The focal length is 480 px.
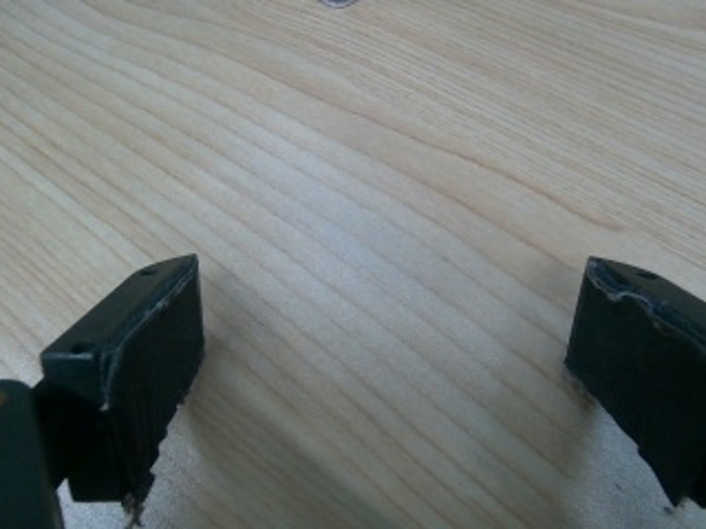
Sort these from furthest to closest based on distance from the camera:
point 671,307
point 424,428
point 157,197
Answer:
1. point 157,197
2. point 424,428
3. point 671,307

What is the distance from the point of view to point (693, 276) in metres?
0.113

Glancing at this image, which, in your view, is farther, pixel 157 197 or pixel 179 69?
pixel 179 69

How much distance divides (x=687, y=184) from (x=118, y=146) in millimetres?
150

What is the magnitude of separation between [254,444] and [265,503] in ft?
0.036

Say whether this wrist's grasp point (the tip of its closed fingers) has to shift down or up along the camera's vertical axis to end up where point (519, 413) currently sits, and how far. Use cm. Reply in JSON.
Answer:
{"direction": "down", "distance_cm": 2.4}

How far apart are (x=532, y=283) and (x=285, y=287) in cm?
5.6

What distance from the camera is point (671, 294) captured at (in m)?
0.072

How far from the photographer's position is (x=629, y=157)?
129mm

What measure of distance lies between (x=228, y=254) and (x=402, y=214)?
43mm

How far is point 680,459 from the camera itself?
6.4 centimetres

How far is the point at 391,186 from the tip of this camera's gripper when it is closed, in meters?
0.029

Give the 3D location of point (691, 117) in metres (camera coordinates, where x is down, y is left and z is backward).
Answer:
(-0.041, -0.095, -0.136)

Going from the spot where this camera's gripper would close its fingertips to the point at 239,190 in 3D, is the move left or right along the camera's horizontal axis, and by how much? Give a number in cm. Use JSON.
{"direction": "left", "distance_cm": 3.4}

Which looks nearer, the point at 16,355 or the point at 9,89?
the point at 16,355

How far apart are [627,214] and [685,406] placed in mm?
69

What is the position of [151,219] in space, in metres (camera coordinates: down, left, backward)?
(-0.011, 0.050, -0.117)

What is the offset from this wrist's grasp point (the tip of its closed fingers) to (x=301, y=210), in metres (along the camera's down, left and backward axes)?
(-0.020, 0.018, -0.006)

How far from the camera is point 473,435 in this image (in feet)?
0.312

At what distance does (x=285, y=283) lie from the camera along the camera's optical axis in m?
0.109

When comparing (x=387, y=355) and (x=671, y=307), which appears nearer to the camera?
(x=671, y=307)

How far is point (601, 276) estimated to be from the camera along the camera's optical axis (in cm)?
8.1

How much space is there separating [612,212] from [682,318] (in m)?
0.062

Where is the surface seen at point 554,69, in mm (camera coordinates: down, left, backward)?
(-58, -60, -144)

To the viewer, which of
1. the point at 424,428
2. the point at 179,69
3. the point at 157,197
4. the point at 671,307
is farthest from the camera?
the point at 179,69

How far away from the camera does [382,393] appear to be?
0.323 ft

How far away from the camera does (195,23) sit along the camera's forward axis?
0.496 ft
